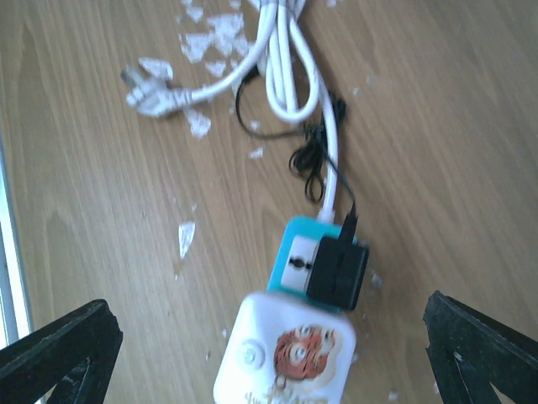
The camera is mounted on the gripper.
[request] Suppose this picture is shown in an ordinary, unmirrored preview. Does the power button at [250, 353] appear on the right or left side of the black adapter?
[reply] Left
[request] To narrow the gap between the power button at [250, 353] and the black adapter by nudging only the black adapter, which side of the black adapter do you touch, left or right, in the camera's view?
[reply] Right
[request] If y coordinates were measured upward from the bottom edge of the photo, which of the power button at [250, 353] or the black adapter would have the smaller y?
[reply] The power button
